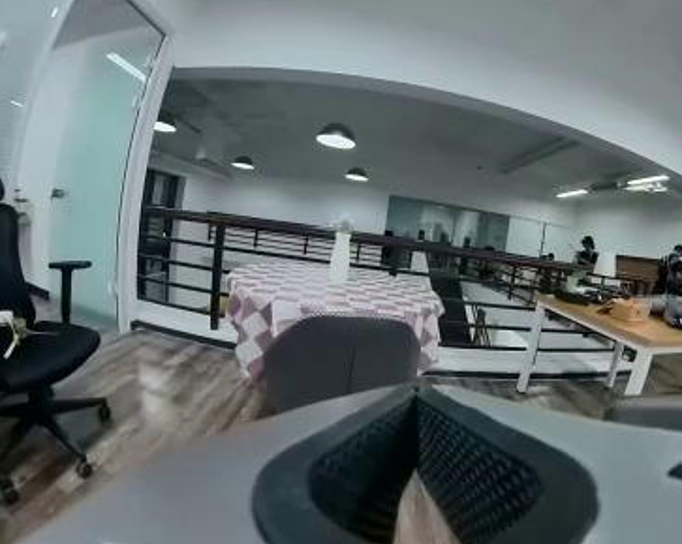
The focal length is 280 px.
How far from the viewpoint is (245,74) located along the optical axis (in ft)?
6.60

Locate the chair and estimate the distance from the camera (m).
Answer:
(339,355), 0.694 m

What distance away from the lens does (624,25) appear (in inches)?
48.90

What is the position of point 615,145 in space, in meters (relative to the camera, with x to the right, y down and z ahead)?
(2.345, -1.118, 1.588)

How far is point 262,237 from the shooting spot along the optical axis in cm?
642.5

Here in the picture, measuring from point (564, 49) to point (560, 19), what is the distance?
31.6 centimetres

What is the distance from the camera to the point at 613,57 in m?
1.39

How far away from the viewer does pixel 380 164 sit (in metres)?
6.28

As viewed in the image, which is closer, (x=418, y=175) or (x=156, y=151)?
(x=156, y=151)

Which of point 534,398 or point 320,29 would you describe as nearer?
point 534,398

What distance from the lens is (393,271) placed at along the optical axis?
2050mm

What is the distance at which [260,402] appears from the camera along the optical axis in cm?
158.1

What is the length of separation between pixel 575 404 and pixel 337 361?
6.439 ft

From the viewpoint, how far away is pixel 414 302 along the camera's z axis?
1.14 meters

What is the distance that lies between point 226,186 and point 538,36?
685.5cm

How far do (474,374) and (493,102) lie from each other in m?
2.14

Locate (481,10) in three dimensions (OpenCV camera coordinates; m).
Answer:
(1.015, -2.149, 1.554)

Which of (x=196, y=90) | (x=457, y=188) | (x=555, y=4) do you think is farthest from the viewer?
(x=457, y=188)
